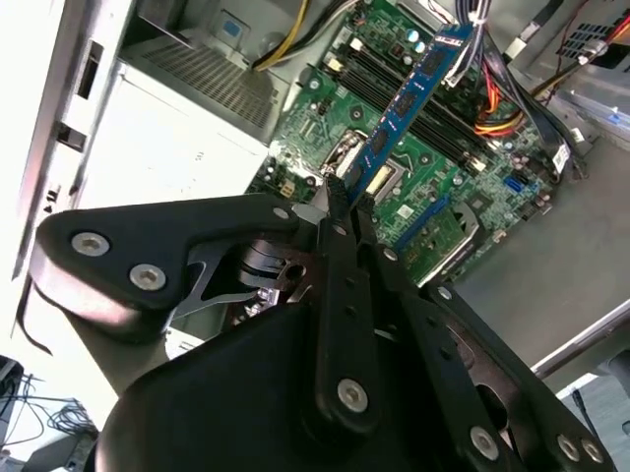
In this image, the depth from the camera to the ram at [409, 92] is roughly 155 millimetres.
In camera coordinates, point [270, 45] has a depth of 313 millimetres.
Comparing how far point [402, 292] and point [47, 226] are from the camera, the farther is point [402, 292].
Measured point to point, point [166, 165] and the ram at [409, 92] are 128 millimetres apart.
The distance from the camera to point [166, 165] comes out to 207 millimetres.
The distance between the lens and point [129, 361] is 68 millimetres.
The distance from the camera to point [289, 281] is 112 millimetres.
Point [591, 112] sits 259 millimetres from the camera.
